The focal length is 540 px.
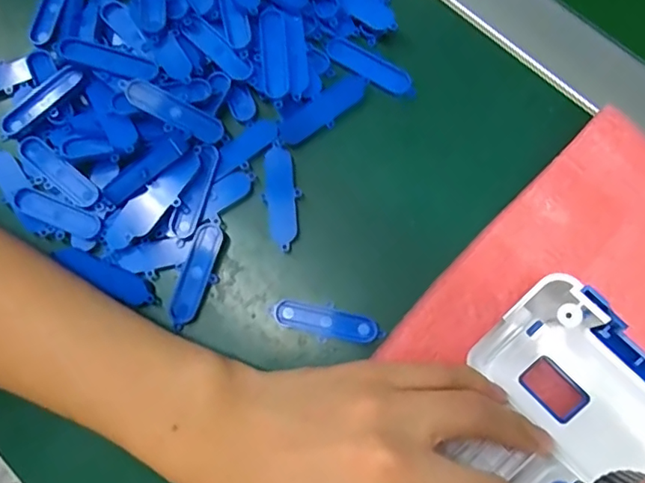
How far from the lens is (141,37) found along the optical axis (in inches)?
11.91

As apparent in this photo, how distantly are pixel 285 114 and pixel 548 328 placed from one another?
0.17 m

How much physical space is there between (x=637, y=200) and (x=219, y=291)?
218mm

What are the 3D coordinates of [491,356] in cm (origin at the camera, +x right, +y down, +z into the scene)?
(8.1, 5.5, 25.5)

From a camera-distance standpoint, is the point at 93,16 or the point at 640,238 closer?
the point at 640,238

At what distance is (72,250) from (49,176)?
0.04 meters

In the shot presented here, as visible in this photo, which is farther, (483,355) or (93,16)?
(93,16)

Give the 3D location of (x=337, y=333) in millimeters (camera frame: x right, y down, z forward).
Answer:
(8, 47, 273)

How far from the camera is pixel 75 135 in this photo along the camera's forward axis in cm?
29.1

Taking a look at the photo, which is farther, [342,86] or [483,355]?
[342,86]

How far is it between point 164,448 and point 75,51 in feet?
0.70

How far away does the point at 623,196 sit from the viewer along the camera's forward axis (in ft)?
0.88

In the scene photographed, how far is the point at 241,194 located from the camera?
29.1cm

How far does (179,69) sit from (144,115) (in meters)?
0.03

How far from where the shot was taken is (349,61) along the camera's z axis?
0.997ft

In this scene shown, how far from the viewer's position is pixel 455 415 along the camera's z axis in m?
0.21

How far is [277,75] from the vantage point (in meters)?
0.29

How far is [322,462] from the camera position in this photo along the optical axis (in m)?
0.20

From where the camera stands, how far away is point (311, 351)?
273mm

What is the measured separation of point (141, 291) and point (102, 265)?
27 millimetres

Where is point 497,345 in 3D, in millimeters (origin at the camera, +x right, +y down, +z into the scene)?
(84, 50, 255)
